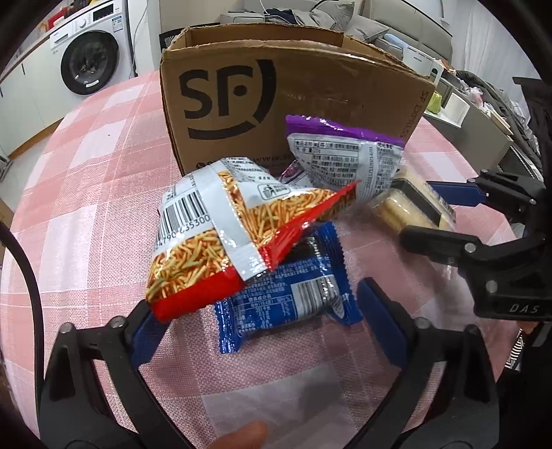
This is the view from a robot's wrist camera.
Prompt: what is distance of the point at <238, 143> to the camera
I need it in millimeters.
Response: 143

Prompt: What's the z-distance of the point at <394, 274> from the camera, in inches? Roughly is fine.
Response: 6

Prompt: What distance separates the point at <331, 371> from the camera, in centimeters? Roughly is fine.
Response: 10

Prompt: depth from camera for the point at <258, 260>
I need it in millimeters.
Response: 72

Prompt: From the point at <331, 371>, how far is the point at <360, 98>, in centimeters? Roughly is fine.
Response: 19

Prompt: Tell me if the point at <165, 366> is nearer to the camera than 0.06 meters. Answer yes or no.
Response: no

